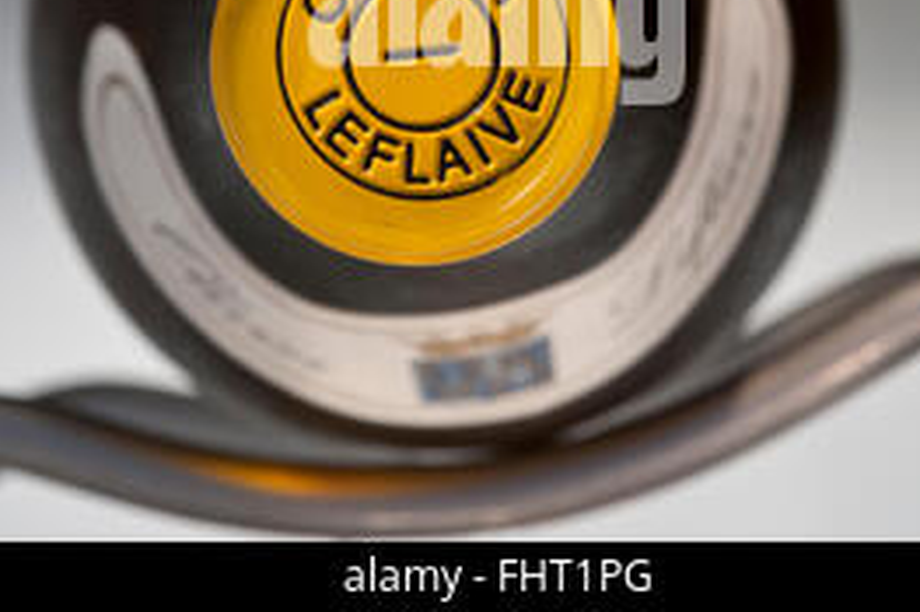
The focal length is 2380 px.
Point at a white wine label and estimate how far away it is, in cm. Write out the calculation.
Pixel: (473, 337)
Endpoints: (166, 295), (760, 197)
Size in pixels = √((760 - 166)² + (295 - 197)²) = 602 px
Actual size ≈ 5.5 cm
Distance = focal length × actual size / size in pixels = 2380 × 5.5 / 602 = 21.7 cm
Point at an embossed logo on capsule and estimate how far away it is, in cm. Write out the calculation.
Pixel: (425, 54)
Endpoints: (285, 92), (564, 15)
Size in pixels = √((564 - 285)² + (92 - 15)²) = 289 px
Actual size ≈ 2.2 cm
Distance = focal length × actual size / size in pixels = 2380 × 2.2 / 289 = 18.1 cm
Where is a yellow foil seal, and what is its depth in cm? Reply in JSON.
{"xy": [414, 61], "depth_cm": 18.0}
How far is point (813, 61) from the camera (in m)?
0.229
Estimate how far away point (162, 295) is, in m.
0.221
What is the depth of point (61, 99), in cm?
22.5
